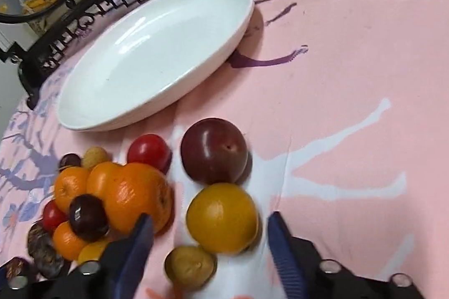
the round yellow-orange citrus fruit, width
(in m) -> about 0.037 meters
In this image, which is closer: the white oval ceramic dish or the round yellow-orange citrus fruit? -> the round yellow-orange citrus fruit
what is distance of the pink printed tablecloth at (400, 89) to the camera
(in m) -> about 0.131 meters
